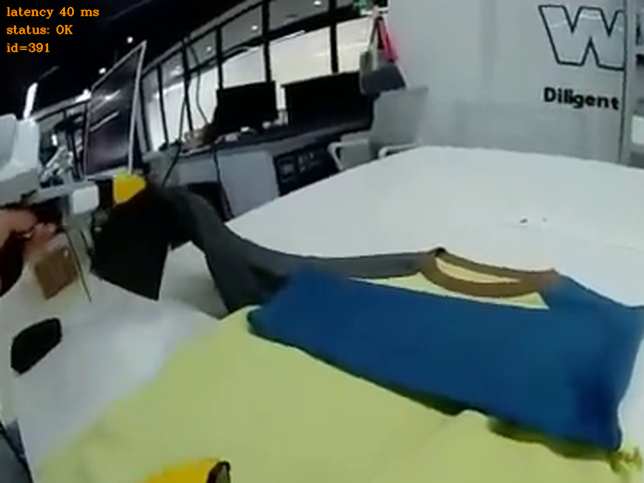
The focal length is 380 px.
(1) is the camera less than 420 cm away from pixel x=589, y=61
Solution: yes
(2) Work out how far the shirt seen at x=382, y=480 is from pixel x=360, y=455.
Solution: 2.2 cm
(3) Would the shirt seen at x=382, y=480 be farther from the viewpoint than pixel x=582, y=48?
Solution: no
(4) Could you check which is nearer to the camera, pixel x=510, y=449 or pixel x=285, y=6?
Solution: pixel x=510, y=449
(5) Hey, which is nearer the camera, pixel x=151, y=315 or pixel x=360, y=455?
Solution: pixel x=360, y=455
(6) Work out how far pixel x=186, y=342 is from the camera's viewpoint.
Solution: 33.5 cm
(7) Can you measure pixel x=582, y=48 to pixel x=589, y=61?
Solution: 10.3 cm
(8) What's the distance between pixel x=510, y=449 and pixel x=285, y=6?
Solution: 469.0 cm
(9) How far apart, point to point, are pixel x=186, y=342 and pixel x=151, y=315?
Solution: 9.9 cm
